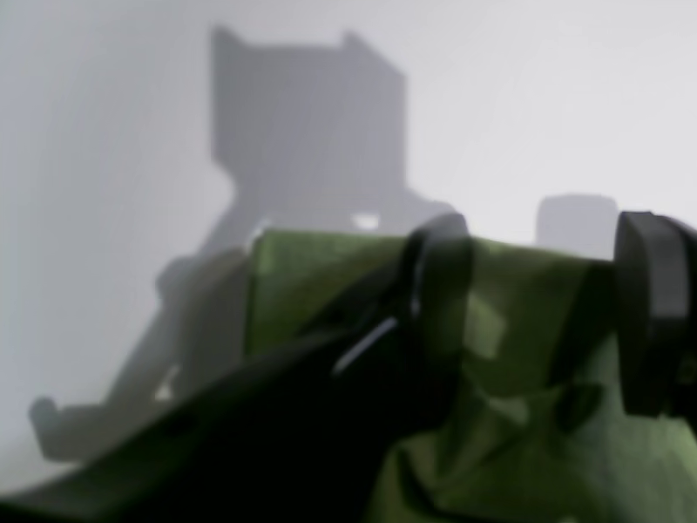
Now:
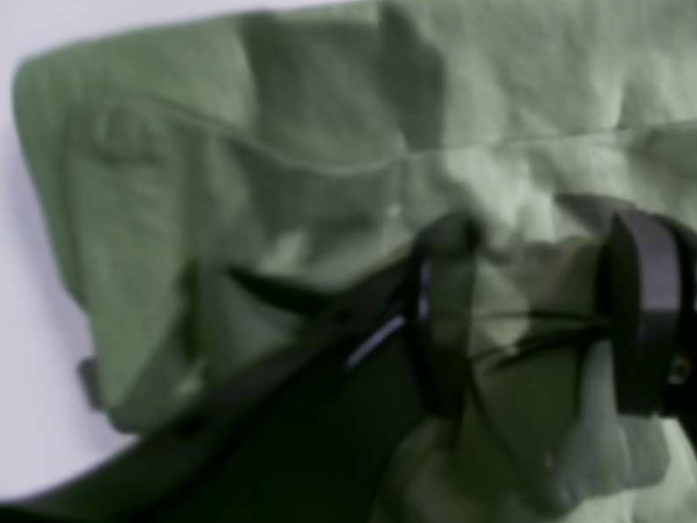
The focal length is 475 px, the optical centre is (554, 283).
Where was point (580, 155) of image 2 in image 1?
hidden
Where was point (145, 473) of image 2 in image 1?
on the gripper
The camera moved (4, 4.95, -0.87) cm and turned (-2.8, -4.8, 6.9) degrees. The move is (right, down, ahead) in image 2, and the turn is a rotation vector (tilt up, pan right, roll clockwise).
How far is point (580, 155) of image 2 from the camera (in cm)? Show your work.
In image 1: hidden, so can't triangulate
Depth ≈ 12.5 cm
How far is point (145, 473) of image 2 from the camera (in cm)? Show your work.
In image 1: it moves with the camera, so can't triangulate
Depth ≈ 5.1 cm
